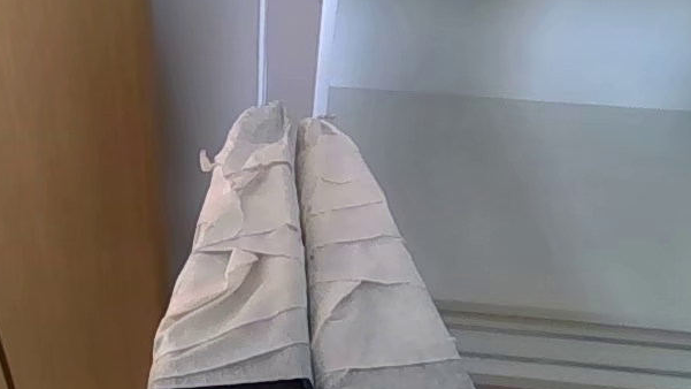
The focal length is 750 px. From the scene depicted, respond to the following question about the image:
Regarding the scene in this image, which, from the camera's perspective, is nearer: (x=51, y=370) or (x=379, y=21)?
(x=51, y=370)

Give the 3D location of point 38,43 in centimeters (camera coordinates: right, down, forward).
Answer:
(-19.7, -9.7, 45.4)

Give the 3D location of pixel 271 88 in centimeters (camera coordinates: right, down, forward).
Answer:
(-6.7, -9.5, 66.8)

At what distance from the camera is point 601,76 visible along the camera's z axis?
4.508 ft

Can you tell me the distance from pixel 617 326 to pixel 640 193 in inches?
11.08

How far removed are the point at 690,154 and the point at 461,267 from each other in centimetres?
49.2

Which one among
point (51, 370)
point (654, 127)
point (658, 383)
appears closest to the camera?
point (51, 370)

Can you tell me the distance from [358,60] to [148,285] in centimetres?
81.7

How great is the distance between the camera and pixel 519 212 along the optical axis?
3.859 feet

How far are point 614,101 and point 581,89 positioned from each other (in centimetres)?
6.7

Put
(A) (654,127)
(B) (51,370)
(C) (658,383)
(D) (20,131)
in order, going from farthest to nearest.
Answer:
(A) (654,127) → (C) (658,383) → (B) (51,370) → (D) (20,131)

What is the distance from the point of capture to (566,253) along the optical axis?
3.677 feet

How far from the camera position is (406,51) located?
1.334m

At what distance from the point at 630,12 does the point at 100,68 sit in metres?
1.052

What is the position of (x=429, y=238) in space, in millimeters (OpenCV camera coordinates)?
(114, 62, 1113)

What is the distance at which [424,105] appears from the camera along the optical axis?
1362 millimetres

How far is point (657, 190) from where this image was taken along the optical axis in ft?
4.090

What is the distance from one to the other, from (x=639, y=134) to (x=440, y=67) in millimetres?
345

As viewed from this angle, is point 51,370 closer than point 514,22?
Yes

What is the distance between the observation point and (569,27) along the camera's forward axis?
1.313 m

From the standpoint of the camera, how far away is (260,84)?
66.3 centimetres

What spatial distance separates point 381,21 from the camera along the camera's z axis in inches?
51.08

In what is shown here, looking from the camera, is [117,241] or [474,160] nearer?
[117,241]
